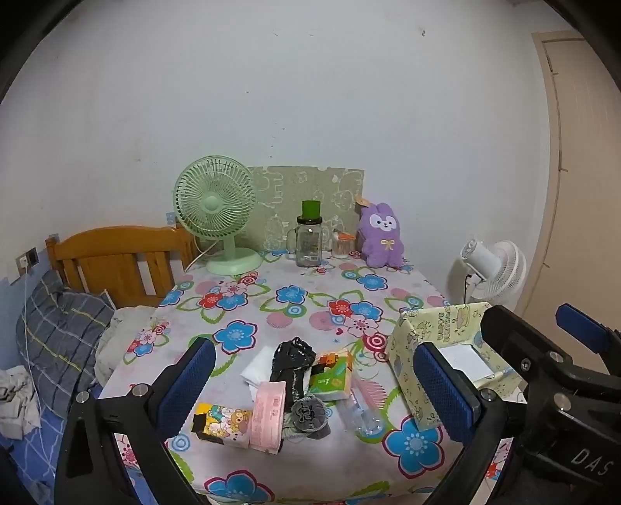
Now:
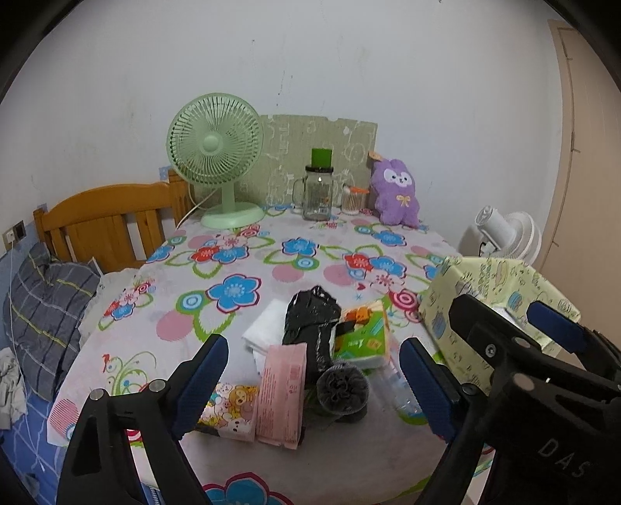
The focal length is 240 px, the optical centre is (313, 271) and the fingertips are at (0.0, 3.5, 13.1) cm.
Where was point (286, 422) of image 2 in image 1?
[269, 435]
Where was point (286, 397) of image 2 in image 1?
[270, 418]
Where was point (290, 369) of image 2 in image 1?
[273, 399]
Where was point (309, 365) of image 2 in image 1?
[287, 396]
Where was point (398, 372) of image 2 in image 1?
[356, 403]
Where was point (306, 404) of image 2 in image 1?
[286, 423]
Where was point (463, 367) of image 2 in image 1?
[412, 400]
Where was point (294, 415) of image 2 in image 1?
[275, 431]
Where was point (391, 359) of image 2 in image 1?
[352, 393]
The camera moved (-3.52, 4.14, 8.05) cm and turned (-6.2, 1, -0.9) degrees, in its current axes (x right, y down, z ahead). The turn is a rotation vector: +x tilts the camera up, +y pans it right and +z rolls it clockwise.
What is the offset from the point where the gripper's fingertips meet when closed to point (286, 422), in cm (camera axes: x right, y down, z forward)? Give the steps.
In image 1: (269, 435)
Lens distortion: too large to triangulate
Depth by eye: about 16.6 cm
Right of the camera: about -2.2 cm
Down from the camera: about 12.3 cm
From the fingertips = (right, down, depth) - fingertips = (-2.2, 12.3, 16.6) - (0.0, 3.5, 13.1) = (-2.2, 8.8, 3.5) cm
Between the fingers? no
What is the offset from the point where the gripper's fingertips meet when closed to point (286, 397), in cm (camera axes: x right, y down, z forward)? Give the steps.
In image 1: (270, 418)
Lens distortion: too large to triangulate
Depth by eye: about 17.8 cm
Right of the camera: about -2.2 cm
Down from the camera: about 10.4 cm
From the fingertips = (right, down, depth) - fingertips = (-2.2, 10.4, 17.8) - (0.0, 3.5, 13.1) = (-2.2, 6.9, 4.7) cm
Between the fingers? no
